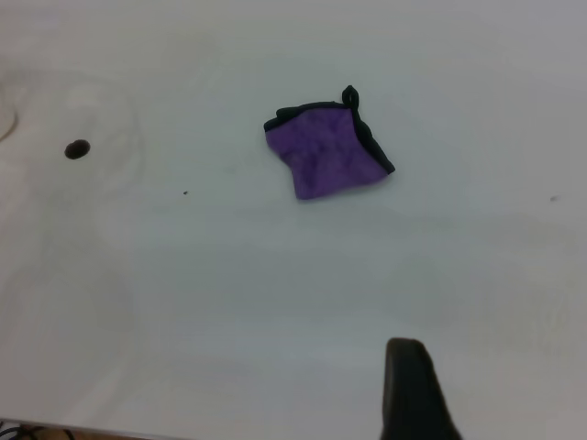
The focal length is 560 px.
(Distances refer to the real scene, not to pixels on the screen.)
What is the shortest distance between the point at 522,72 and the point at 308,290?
1.197 feet

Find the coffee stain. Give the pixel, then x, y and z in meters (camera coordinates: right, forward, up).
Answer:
(76, 148), at (-0.240, 0.638, 0.087)

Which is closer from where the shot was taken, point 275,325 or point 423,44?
point 275,325

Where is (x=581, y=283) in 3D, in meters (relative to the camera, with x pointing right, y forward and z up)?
(0.260, 0.500, -0.052)

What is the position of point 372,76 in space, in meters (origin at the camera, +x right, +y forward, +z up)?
(0.099, 0.661, 0.175)

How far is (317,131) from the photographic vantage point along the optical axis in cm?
61.0

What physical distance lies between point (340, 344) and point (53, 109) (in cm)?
44.7

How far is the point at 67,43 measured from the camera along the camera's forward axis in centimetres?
73.8

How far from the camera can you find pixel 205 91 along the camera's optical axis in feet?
2.200

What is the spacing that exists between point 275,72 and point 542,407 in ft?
1.502

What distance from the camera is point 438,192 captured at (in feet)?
1.854

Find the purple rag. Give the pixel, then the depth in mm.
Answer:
(327, 156), 592 mm

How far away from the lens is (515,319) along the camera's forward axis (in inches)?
19.17

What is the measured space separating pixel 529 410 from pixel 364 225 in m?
0.214

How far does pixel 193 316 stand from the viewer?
51.3 cm

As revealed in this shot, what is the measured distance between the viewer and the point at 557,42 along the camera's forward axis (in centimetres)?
66.6

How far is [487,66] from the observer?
65.4cm

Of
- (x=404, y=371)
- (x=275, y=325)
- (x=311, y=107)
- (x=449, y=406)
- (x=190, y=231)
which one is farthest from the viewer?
(x=311, y=107)

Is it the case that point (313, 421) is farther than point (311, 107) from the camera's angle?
No
